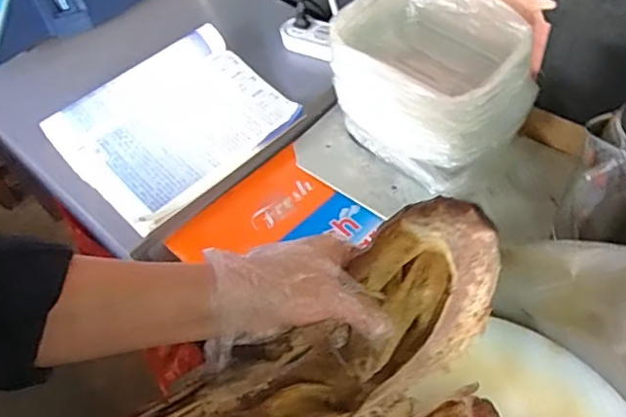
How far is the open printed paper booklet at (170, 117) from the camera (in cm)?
82.8
